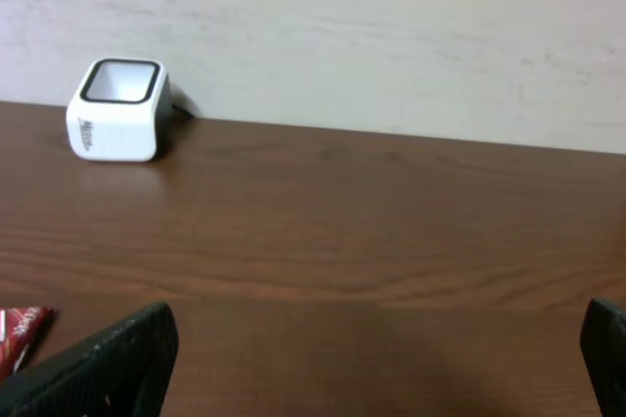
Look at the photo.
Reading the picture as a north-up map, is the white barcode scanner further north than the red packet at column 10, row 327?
yes
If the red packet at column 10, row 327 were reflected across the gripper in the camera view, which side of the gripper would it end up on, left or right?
right
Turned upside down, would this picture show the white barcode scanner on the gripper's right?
yes
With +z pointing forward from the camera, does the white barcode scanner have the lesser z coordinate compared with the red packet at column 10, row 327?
no
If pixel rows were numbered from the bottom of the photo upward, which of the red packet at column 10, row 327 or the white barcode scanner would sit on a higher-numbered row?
the white barcode scanner
